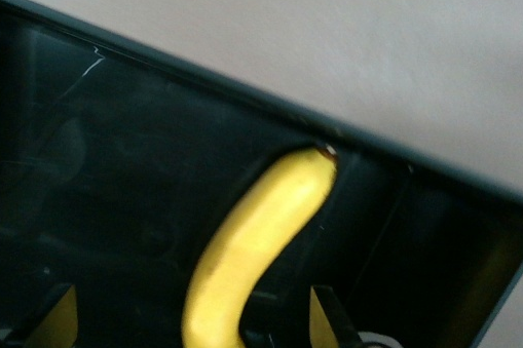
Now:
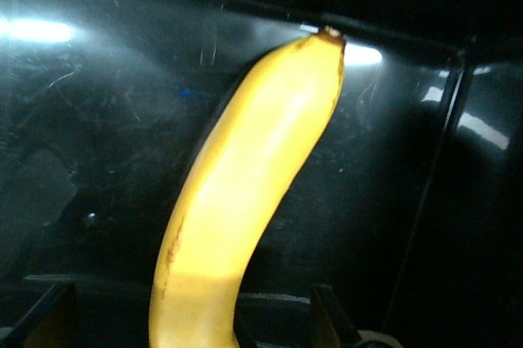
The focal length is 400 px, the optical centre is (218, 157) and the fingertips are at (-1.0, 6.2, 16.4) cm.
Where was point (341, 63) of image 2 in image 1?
[333, 172]
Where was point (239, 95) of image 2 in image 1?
[268, 181]
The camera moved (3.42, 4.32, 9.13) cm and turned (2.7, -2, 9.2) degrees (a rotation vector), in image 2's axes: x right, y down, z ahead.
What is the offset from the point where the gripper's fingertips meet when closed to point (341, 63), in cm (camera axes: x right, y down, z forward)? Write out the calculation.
Same point in image 1: (333, 172)
Lens distortion: small
Without the rotation = (333, 172) rotated by (-2.7, 2, -9.2) degrees = (351, 171)
Shift in y = 171 - 63 = 108 px
Pixels from centre = 171 - 157 = 14 px
Depth = (focal length × move down - pixels from centre × move ahead) / shift = (400 × 4.32 - 14 × 9.13) / 108 = (1728 - 127.82) / 108 = 1600.18 / 108 = 14.8 cm
Right of the camera = (x - centre x) × depth / focal length = (341 - 218) × 14.8 / 400 = 4.6 cm
Down from the camera = (y - centre y) × depth / focal length = (63 - 157) × 14.8 / 400 = -3.5 cm
Offset = (right, down, depth) - fingertips = (4.6, -3.5, 14.8) - (-1.0, 6.2, 16.4) = (5.6, -9.7, -1.6) cm
Between the fingers? no
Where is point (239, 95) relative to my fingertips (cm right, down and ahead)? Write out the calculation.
Same point in image 1: (268, 181)
Lens distortion: small
Without the rotation = (268, 181) rotated by (-2.7, 2, -9.2) degrees = (287, 191)
Shift in y = 191 - 95 = 96 px
Pixels from centre = 191 - 157 = 34 px
Depth = (focal length × move down - pixels from centre × move ahead) / shift = (400 × 4.32 - 34 × 9.13) / 96 = (1728 - 310.42) / 96 = 1417.58 / 96 = 14.8 cm
Right of the camera = (x - centre x) × depth / focal length = (239 - 218) × 14.8 / 400 = 0.8 cm
Down from the camera = (y - centre y) × depth / focal length = (95 - 157) × 14.8 / 400 = -2.3 cm
Offset = (right, down, depth) - fingertips = (0.8, -2.3, 14.8) - (-1.0, 6.2, 16.4) = (1.8, -8.5, -1.6) cm
Between the fingers? no
